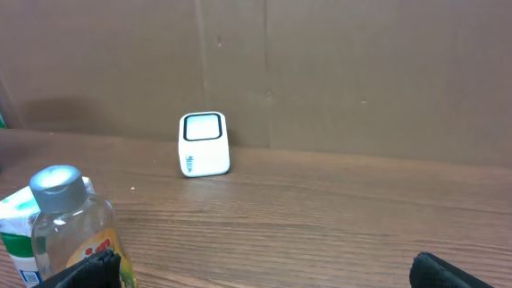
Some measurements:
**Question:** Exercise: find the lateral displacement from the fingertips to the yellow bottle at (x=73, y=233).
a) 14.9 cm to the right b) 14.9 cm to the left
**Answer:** b) 14.9 cm to the left

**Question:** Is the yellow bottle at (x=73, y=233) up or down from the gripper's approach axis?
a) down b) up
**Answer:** a) down

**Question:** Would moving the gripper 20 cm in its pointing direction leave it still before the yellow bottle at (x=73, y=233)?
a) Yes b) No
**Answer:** b) No

